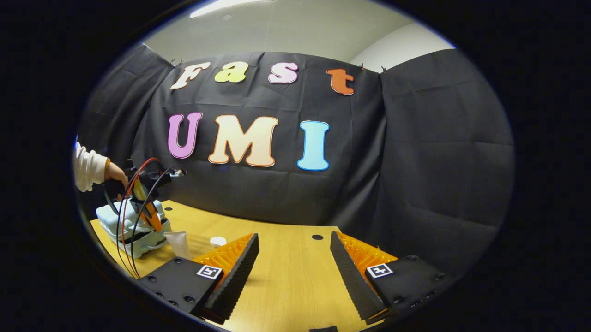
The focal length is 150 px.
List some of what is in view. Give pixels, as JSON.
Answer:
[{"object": "white sleeve", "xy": [88, 166]}]

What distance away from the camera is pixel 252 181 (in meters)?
0.771

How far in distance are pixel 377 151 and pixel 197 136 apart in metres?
1.123

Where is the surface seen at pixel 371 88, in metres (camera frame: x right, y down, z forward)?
(0.594, -0.742, 0.894)

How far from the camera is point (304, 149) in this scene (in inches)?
31.42

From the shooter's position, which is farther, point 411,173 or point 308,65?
point 308,65

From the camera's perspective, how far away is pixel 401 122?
726mm

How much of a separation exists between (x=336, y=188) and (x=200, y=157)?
0.821 m

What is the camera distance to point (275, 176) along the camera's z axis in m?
0.779

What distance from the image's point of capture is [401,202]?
2.159 feet

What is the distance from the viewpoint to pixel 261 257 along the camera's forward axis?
461 millimetres

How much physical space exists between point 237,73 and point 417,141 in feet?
4.189

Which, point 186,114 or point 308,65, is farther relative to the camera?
point 308,65

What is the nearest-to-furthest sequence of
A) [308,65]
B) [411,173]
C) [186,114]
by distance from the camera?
[411,173]
[186,114]
[308,65]

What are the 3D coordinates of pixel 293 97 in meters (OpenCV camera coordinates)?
(-0.020, -0.522, 0.822)

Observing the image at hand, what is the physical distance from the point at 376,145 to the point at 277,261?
2.981ft

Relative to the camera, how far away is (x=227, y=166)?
0.754 m

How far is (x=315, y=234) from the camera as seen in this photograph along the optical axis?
703 mm
